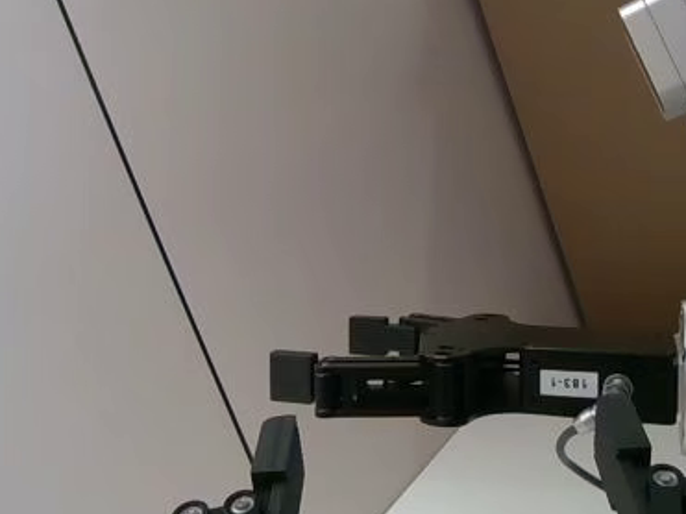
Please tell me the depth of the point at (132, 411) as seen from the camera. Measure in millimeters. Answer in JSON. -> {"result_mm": 527}
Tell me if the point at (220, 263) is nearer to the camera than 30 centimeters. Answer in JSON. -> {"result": false}
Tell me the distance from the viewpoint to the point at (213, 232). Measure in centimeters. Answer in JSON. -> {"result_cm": 59.6}
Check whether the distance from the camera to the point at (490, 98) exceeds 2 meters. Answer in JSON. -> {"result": false}
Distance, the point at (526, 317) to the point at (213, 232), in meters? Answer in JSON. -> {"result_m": 0.481}
